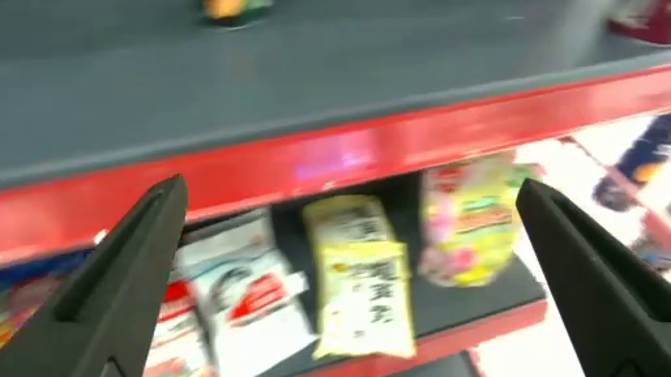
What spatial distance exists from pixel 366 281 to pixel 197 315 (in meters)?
0.25

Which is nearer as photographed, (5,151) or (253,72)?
(5,151)

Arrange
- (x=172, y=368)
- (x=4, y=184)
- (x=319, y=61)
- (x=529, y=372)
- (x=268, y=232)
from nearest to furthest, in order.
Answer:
(x=4, y=184) → (x=319, y=61) → (x=172, y=368) → (x=268, y=232) → (x=529, y=372)

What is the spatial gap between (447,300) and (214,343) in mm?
353

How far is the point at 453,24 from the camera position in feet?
1.29

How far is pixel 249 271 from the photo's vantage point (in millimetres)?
621

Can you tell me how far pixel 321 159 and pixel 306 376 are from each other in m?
0.40

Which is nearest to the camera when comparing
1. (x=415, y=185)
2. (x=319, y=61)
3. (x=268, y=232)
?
(x=319, y=61)

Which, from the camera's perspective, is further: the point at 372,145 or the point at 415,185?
the point at 415,185

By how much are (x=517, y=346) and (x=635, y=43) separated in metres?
0.86

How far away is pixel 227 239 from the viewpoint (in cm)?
65.0

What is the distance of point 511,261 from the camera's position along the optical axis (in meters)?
0.71

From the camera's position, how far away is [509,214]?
610mm

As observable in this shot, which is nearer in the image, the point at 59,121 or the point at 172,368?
the point at 59,121

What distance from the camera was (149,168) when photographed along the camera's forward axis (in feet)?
0.84

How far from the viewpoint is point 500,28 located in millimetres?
388

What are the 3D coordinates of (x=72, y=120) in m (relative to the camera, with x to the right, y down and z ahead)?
(-0.176, -0.045, 0.283)

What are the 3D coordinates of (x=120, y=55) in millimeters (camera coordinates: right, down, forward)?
(-176, -109, 351)

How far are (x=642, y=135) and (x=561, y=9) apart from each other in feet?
1.01

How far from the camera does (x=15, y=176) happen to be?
241 mm

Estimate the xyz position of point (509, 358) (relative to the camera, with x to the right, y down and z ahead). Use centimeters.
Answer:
(41.8, 40.8, 101.1)

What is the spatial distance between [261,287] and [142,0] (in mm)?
387

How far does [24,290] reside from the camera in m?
0.60
